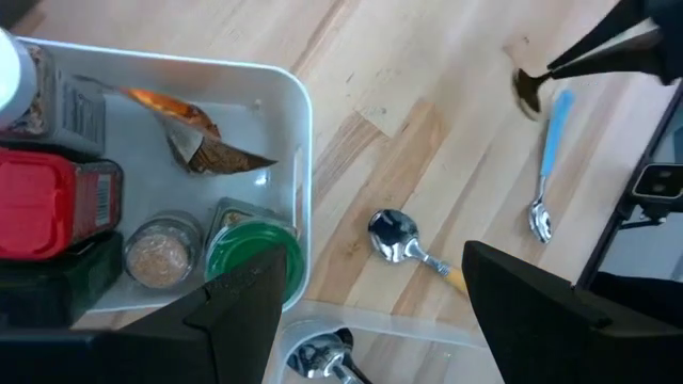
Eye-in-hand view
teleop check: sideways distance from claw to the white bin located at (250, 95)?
Left: 0.075 m.

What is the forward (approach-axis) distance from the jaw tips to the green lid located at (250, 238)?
0.046 m.

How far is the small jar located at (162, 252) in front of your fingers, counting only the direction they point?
0.073 m.

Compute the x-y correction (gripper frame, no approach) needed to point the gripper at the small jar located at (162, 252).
Left: 0.112 m, then down: 0.040 m.

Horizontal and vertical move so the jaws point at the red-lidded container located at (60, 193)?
Left: 0.139 m, then up: 0.003 m.

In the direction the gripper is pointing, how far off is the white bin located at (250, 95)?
0.147 m.

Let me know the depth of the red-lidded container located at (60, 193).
0.155 m.

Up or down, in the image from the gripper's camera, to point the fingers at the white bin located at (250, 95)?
Up.

